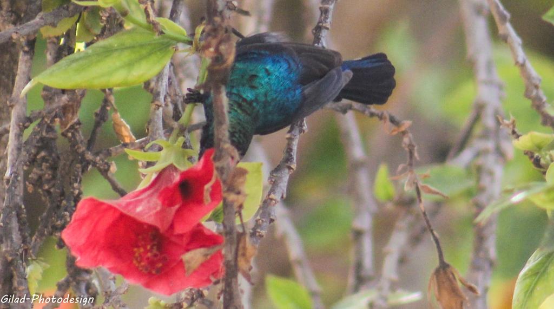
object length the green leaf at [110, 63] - 5 centimeters.
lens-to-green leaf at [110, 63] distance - 36 centimeters.
